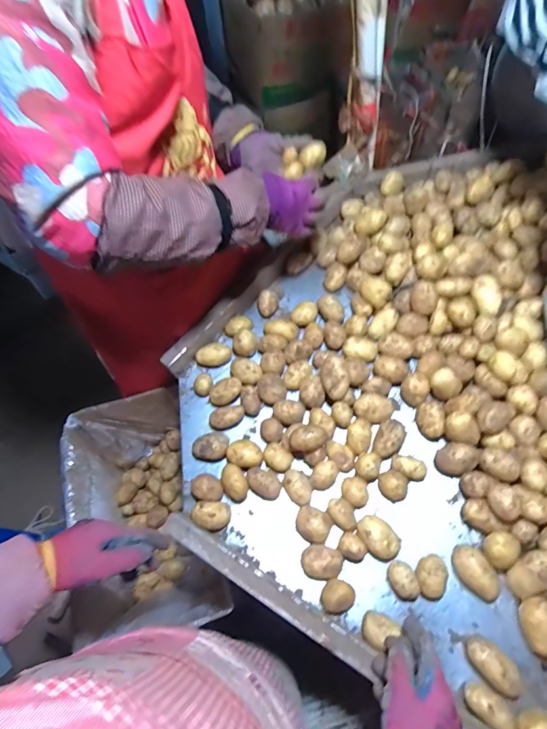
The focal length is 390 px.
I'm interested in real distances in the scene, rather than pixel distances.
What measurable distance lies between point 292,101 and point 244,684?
1.483 m

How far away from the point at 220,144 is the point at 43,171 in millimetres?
398

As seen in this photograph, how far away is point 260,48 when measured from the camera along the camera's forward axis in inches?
43.91

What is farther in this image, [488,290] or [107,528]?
[488,290]

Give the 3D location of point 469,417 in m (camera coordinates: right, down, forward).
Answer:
(0.290, 0.078, 0.574)

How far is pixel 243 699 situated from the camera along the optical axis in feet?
1.410

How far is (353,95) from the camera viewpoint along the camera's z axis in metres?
0.707

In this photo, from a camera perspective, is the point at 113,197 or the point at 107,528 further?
the point at 107,528

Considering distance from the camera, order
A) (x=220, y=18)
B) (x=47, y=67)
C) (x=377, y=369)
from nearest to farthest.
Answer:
1. (x=47, y=67)
2. (x=377, y=369)
3. (x=220, y=18)

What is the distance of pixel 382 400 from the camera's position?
24.31 inches

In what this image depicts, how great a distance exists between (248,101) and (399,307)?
3.193 ft

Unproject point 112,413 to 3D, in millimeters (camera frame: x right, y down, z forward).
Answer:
(-331, 102, 800)

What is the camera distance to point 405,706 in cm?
37.9

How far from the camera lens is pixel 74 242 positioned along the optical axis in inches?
16.21

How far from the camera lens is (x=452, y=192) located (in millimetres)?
814

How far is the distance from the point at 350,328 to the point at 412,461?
9.81 inches

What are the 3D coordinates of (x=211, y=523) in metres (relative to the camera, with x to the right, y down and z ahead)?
(-0.090, 0.230, 0.562)

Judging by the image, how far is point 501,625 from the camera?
505 mm

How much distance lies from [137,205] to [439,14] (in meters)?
1.509

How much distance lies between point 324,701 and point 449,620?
34.2cm

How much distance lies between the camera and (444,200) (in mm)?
819

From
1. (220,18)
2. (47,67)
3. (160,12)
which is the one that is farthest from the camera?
(220,18)

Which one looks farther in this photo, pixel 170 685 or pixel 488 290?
pixel 488 290
